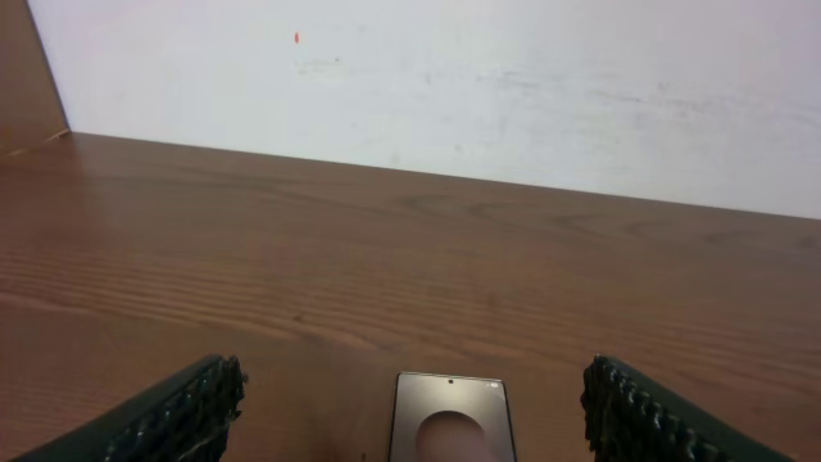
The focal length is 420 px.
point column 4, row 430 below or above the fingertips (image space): below
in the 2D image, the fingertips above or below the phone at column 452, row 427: above
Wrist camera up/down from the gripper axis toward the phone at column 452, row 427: down
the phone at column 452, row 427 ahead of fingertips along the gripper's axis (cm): 11
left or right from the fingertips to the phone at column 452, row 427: right
